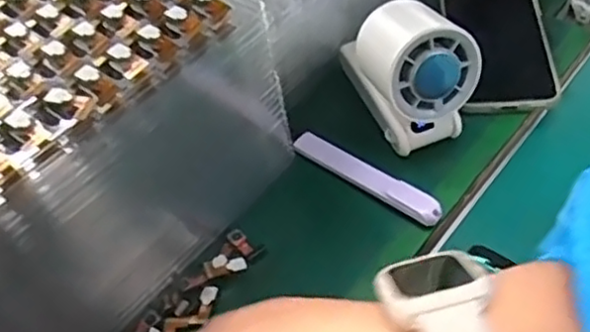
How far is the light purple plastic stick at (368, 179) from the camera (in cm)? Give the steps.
Edges: (298, 136), (441, 218)
Real span ≈ 10.5 cm
Span in the image = √((441 − 298)² + (218 − 136)²) = 165 px
Focal length ≈ 660 px
Distance = focal length × real span ÷ span in the image = 660 × 10.5 ÷ 165 = 42.0 cm
